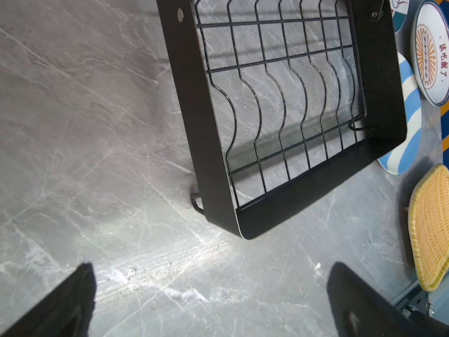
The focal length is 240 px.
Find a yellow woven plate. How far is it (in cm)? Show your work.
Location: (433, 222)
Edge pixels: (426, 174), (440, 282)
Size in pixels = √((440 − 426)² + (282 − 174)²) = 109 px
Real size ≈ 20.5 cm
Depth = focal length × real size / size in pixels = 240 × 20.5 / 109 = 45.1 cm
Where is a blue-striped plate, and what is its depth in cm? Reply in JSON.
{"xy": [397, 161], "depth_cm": 43.1}
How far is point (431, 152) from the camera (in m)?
0.524
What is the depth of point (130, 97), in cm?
20.3
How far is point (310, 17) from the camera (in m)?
0.320
